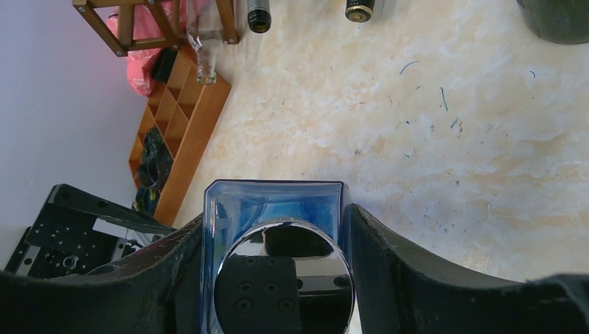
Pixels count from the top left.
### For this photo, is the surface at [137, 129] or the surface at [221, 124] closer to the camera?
the surface at [221, 124]

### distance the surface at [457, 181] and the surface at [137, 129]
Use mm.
818 mm

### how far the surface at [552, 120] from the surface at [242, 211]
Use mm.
239 mm

